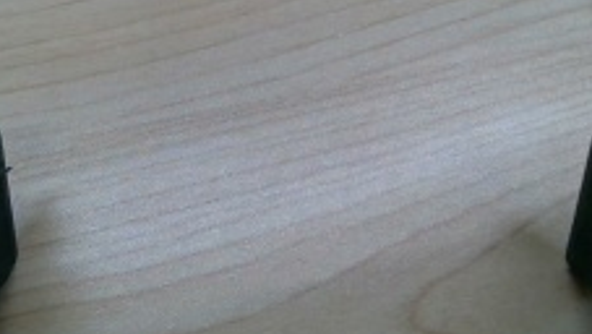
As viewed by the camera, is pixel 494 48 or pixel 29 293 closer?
pixel 29 293

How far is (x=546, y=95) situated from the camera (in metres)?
0.114

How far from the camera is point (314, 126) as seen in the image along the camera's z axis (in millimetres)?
107

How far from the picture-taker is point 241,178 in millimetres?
102

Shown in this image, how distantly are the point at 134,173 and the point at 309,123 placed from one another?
0.034 m

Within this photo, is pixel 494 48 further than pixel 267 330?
Yes

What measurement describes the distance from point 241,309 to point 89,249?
0.028 m

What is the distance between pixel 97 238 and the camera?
0.095 m

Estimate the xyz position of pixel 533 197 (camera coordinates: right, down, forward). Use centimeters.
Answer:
(4.1, 0.5, 10.5)

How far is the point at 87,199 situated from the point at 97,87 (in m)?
0.023

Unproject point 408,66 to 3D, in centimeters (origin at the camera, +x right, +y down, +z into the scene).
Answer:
(2.2, -2.0, 11.4)

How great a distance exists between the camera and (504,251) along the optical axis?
10.1 cm

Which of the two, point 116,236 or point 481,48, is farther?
point 481,48

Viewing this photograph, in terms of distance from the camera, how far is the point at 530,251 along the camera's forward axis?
102 millimetres

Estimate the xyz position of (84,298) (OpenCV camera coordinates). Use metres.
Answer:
(-0.035, 0.022, 0.092)

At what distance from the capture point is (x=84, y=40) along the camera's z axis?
0.359ft

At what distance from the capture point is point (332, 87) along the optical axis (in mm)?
110

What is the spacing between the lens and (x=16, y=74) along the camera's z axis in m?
0.105

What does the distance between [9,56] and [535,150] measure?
103 millimetres
